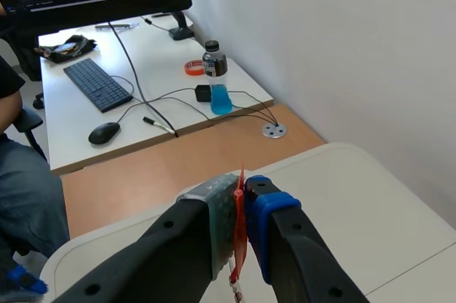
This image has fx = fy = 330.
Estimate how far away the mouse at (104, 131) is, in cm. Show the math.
True size ≈ 8.8 cm
Endpoints: (93, 143), (114, 122)
Size in pixels = √((114 − 93)² + (143 − 122)²) = 30 px
Depth = focal length × true size / size in pixels = 330 × 8.8 / 30 = 96.8 cm
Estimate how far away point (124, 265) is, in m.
0.070
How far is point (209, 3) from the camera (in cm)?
135.2
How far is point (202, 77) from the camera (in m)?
1.208
